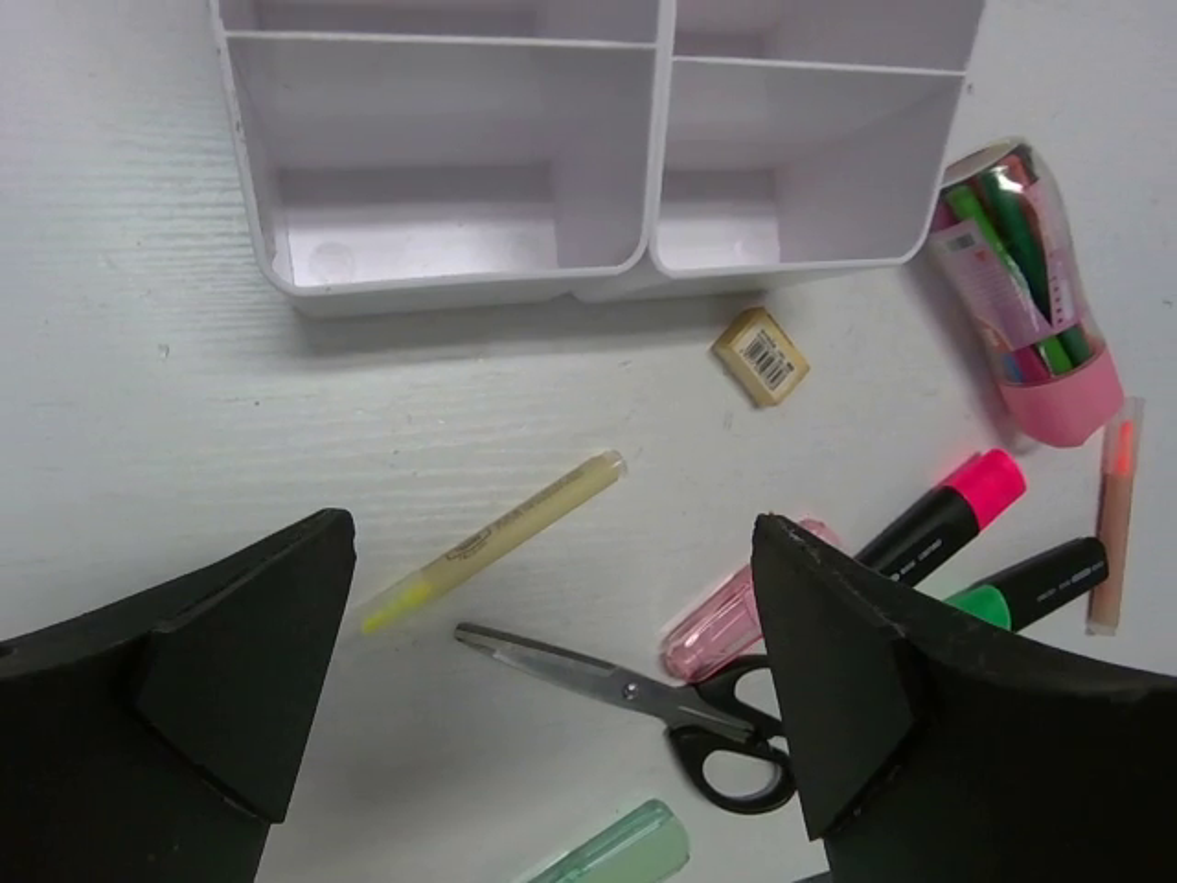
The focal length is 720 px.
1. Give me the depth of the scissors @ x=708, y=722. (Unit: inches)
11.2 in
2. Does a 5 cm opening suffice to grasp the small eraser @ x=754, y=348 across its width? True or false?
true
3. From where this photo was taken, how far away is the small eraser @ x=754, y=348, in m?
0.273 m
